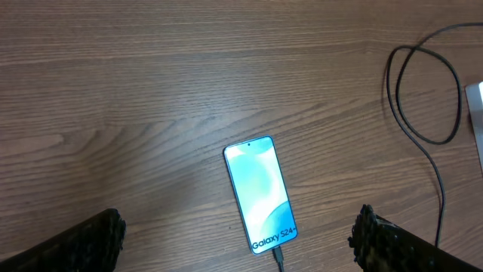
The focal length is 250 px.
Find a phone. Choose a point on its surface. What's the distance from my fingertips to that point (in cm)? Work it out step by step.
Where the fingertips would meet: pixel (239, 223), depth ≈ 9.5 cm
Phone: pixel (250, 156), depth ≈ 35.2 cm
Forward = object depth - fingertip depth = 35.2 - 9.5 = 25.7 cm
Right of the fingertips ≈ 1.4 cm
Down from the fingertips ≈ -0.6 cm
Distance = √(forward² + right² + down²) = √(25.7² + 1.4² + (-0.6)²) = 25.7 cm
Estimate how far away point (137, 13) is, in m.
0.329
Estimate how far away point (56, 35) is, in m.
0.299
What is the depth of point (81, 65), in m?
0.305
